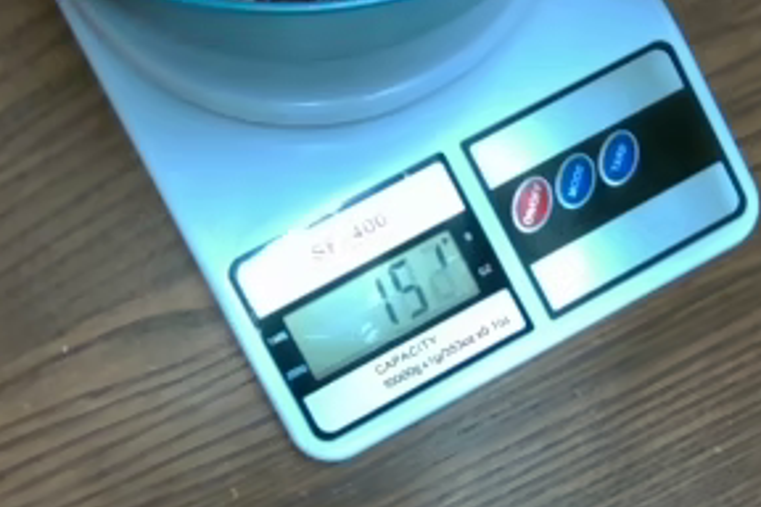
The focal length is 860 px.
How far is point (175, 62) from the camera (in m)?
0.22
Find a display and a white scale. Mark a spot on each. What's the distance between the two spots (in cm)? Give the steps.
Display: pixel (413, 286), depth ~ 23.7 cm
White scale: pixel (437, 196), depth ~ 23.7 cm
Offset across the image ~ 2.6 cm
Depth offset = 23.7 - 23.7 = 0.0 cm
Total distance = sqrt(offset across the image**2 + depth offset**2) = sqrt(2.6**2 + 0.0**2) = 2.6 cm
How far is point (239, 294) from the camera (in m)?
0.23
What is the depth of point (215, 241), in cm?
23.2
